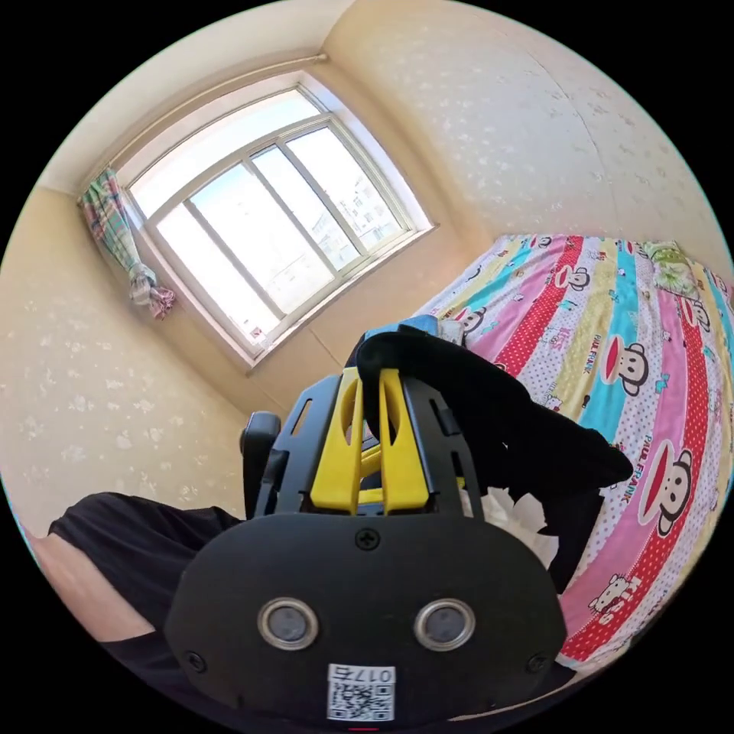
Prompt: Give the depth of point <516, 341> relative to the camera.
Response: It's 58.9cm away.

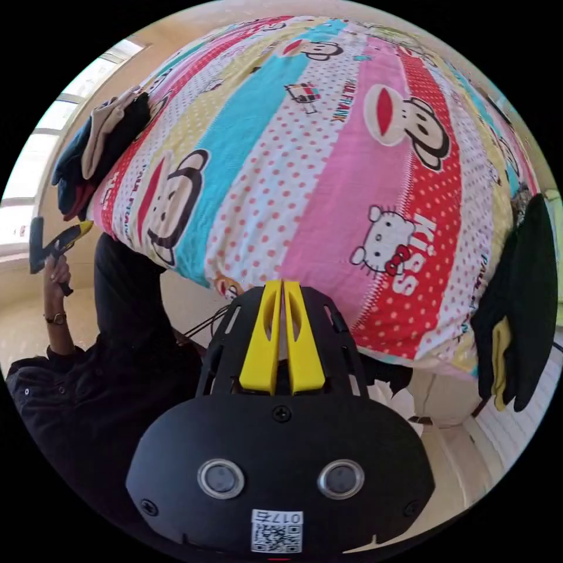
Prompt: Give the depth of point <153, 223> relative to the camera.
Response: It's 19.3cm away.

